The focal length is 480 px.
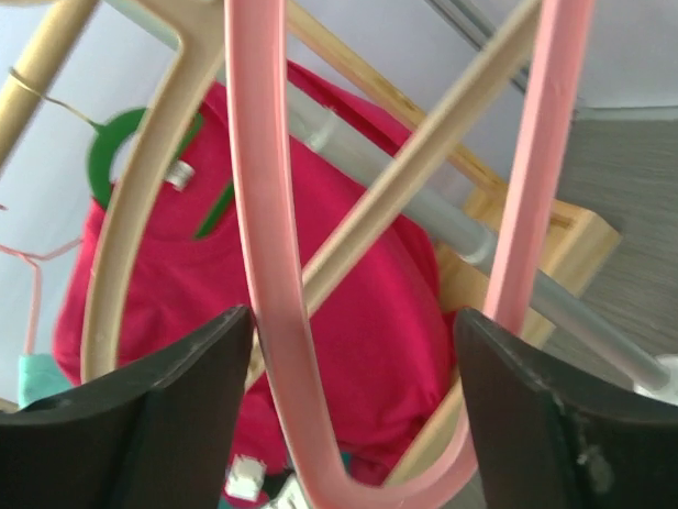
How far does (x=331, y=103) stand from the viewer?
0.587 meters

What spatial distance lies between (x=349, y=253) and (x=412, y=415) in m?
0.395

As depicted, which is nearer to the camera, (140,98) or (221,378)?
(221,378)

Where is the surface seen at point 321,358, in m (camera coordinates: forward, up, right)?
(0.526, -0.115, -0.019)

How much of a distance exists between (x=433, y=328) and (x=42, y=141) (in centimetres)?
50.4

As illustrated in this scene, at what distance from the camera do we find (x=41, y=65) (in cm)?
42.4

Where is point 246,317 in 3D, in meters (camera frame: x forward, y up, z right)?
(0.140, -0.018, -0.027)

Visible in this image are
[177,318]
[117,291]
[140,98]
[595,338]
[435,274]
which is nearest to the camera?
[117,291]

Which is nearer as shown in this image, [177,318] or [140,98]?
[177,318]

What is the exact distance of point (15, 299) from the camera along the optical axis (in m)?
0.586

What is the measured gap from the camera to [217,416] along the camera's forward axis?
4.44 inches

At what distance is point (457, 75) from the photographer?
0.682 m

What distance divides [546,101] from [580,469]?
9.8 centimetres

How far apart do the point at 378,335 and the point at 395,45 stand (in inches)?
15.40

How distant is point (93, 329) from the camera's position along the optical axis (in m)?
0.181

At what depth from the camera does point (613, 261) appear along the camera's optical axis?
19.62 inches

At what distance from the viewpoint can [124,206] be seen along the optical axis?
18.0cm
